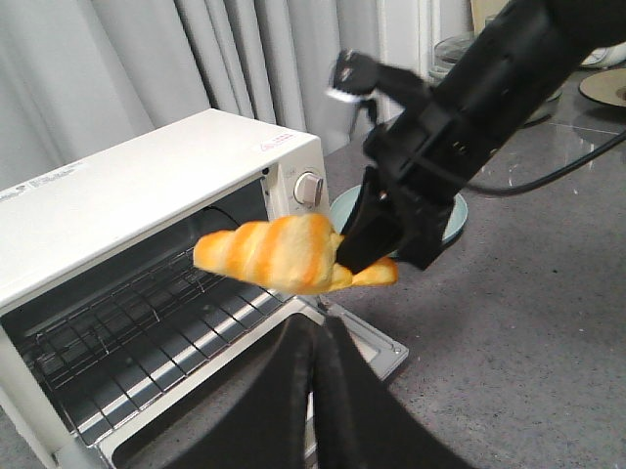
1. When you look at this photo, can you tell me which of the two, pixel 341,267 or pixel 574,381, is positioned farther away from the camera that took it?
[A] pixel 341,267
[B] pixel 574,381
B
2. What's farther from the viewpoint: pixel 560,411 or pixel 276,21?
[A] pixel 276,21
[B] pixel 560,411
A
3. Is pixel 39,452 less than 700 mm out from the lens?
[A] Yes
[B] No
A
4. Determine the distance from pixel 341,267 to pixel 574,381.
[A] 272 mm
[B] 574 mm
[C] 1213 mm
A
5. depth of pixel 155,228
[A] 404 mm
[B] 241 mm
A
6. Is pixel 175,195 less than 300 mm from the camera?
[A] No
[B] Yes
A
